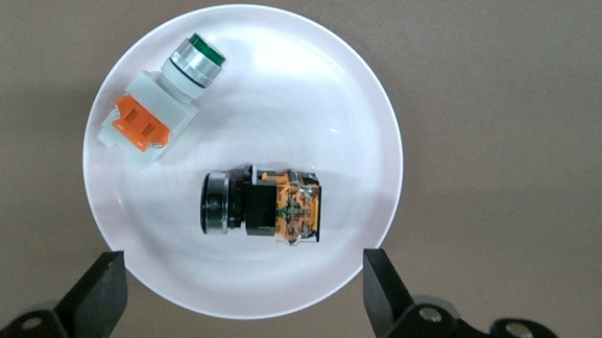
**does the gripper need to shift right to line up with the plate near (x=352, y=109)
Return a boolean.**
True

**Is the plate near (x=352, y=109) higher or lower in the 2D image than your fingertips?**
Higher

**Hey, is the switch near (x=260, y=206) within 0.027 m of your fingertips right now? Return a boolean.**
False

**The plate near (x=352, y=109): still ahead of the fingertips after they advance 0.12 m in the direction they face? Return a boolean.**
False

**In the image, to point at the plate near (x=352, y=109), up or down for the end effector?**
up

